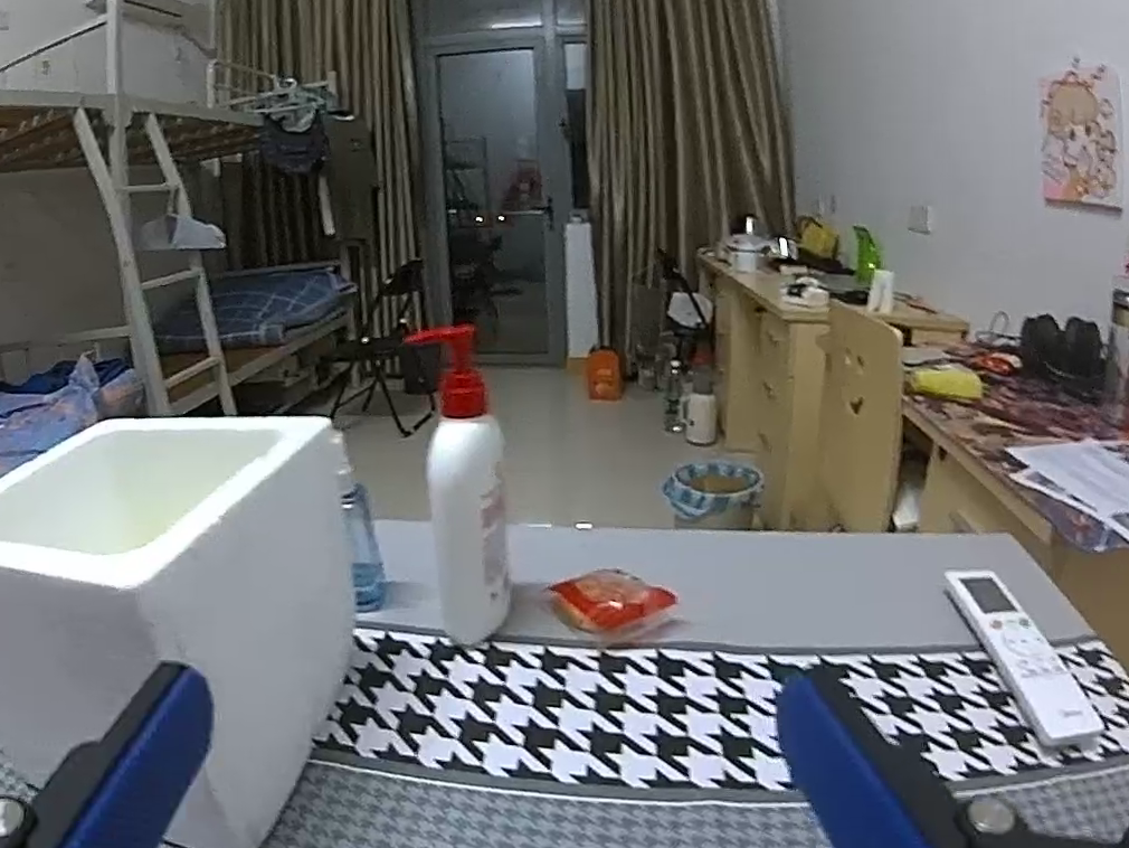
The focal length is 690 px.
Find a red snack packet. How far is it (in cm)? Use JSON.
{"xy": [613, 602], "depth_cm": 43.5}
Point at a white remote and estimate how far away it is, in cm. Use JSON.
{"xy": [1021, 658], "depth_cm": 33.0}
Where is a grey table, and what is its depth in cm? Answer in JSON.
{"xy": [772, 574], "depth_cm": 49.1}
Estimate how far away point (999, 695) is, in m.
0.329
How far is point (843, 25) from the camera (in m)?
2.124
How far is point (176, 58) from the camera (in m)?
3.187
